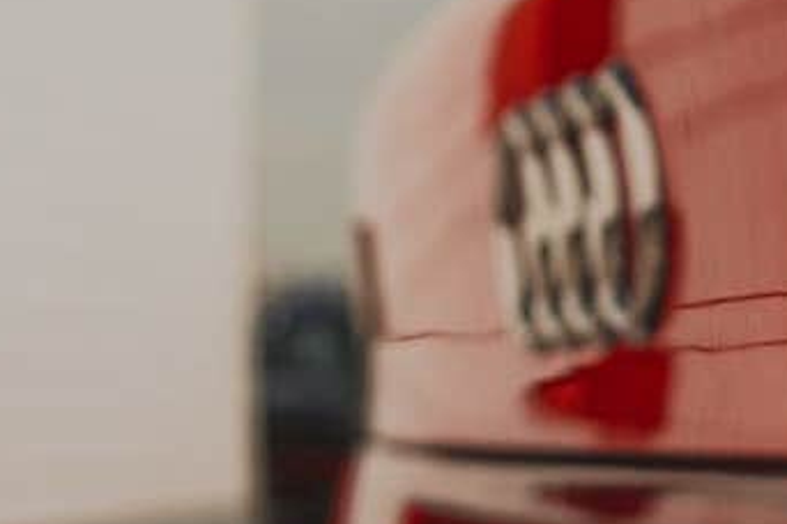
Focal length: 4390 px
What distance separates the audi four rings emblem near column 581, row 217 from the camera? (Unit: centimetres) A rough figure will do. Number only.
90
